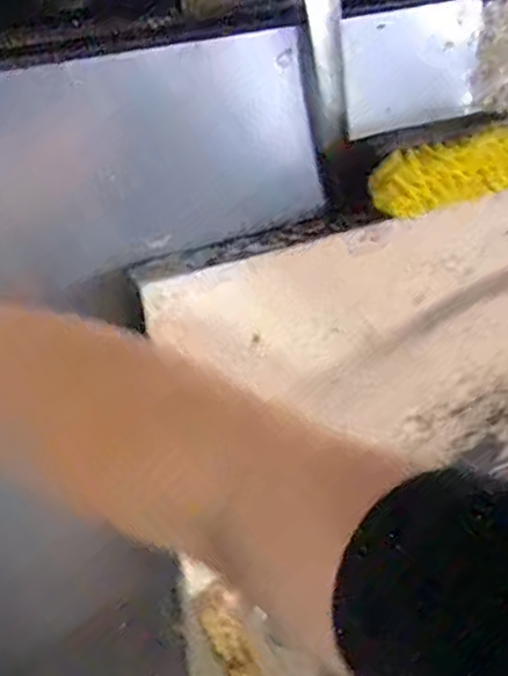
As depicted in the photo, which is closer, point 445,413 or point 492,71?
point 492,71

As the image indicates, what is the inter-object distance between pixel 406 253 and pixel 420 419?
185mm

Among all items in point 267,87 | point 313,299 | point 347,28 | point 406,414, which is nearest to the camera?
point 267,87

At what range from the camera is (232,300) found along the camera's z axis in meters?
0.463

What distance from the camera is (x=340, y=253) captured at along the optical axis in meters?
0.486

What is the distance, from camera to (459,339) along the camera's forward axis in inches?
23.72

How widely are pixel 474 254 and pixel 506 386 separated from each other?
181 millimetres

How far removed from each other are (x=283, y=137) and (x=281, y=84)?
0.034 meters

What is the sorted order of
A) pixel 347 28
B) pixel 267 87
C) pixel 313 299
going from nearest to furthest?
1. pixel 267 87
2. pixel 313 299
3. pixel 347 28

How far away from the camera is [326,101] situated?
43.7 centimetres

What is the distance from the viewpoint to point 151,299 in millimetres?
435

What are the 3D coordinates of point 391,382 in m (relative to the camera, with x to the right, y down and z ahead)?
(0.113, 0.036, 0.587)

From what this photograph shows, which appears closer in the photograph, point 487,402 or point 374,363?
point 374,363

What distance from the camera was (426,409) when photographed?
632 mm

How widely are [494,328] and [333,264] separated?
204 mm

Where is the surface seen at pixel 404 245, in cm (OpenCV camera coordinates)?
(10.7, -6.6, 50.4)

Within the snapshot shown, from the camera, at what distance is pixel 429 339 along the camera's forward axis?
58.5 cm

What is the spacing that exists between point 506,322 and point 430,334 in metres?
0.084

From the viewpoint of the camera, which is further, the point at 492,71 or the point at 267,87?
the point at 492,71

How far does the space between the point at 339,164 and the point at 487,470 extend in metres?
0.421

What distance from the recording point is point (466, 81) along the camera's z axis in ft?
1.611

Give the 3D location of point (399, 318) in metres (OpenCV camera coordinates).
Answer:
(0.113, -0.015, 0.552)

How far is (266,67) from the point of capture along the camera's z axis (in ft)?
1.381
